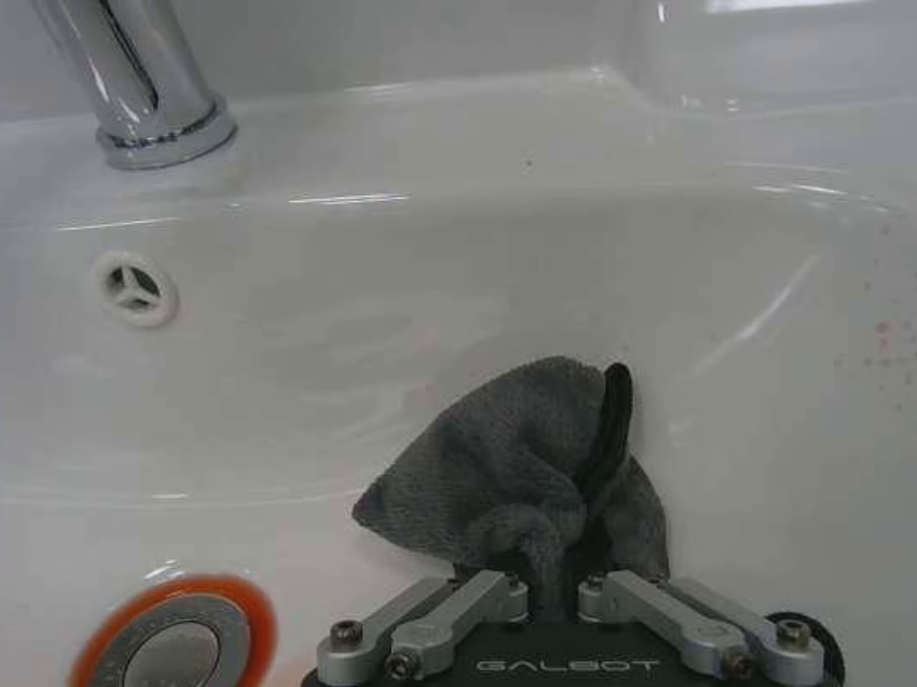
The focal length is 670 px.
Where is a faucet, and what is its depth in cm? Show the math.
Location: (138, 77)
Edge pixels: (87, 93), (188, 44)
Apparent size = √((188 − 87)² + (93 − 44)²) = 112 px
True size ≈ 3.9 cm
Depth = focal length × true size ÷ apparent size = 670 × 3.9 ÷ 112 = 23.3 cm
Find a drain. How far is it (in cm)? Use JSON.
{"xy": [169, 665], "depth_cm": 24.1}
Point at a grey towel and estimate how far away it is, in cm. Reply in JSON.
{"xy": [521, 478], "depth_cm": 20.6}
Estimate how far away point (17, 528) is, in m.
0.261
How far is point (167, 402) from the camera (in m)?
0.261
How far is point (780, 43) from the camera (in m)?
0.246
